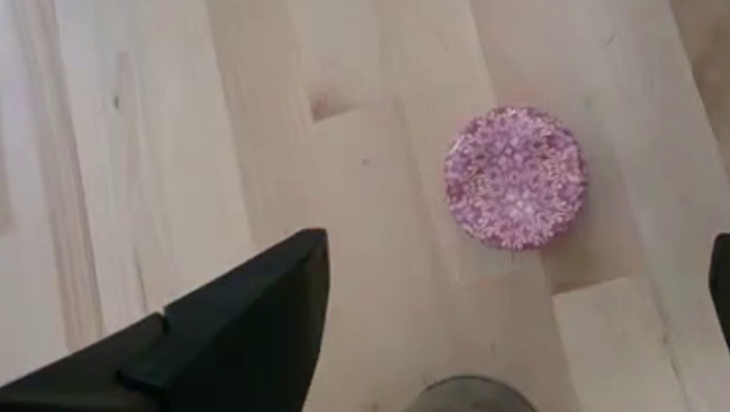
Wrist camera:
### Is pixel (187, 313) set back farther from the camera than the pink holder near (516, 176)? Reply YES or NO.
NO

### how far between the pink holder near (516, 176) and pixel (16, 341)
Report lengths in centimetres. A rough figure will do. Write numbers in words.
thirty centimetres

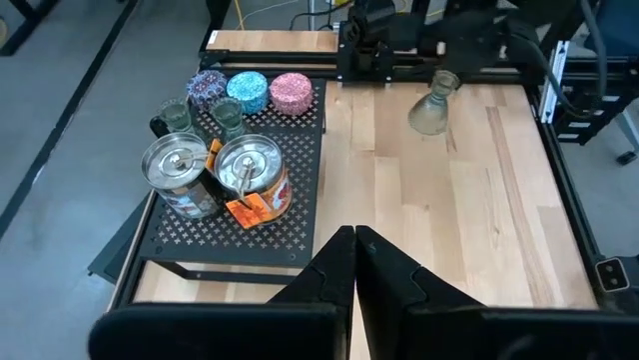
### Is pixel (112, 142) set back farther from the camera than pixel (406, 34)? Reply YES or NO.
YES

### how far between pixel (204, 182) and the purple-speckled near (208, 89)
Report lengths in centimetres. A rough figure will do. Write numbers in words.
nineteen centimetres

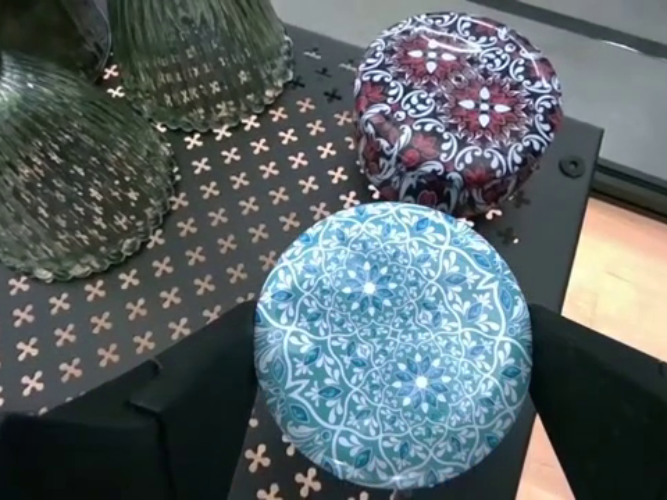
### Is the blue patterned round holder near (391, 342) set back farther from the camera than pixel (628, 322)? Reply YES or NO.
NO

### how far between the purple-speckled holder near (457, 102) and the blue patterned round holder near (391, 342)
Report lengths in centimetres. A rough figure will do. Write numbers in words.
seven centimetres

